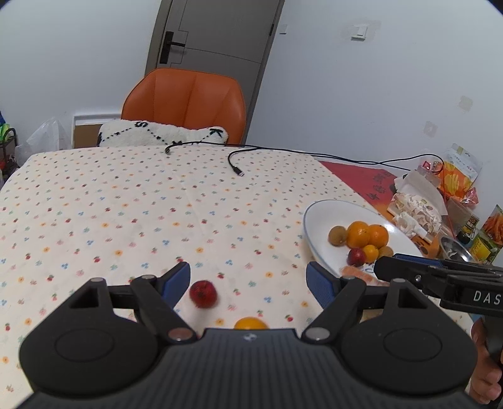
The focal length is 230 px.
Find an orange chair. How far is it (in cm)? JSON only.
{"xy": [185, 103], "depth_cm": 82.9}
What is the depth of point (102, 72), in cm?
111.4
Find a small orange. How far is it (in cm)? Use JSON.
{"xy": [250, 323], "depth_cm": 17.0}
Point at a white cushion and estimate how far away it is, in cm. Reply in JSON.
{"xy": [163, 133], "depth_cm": 74.4}
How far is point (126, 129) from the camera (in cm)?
69.2
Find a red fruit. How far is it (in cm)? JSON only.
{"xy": [203, 294], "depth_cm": 18.7}
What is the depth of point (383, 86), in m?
0.83
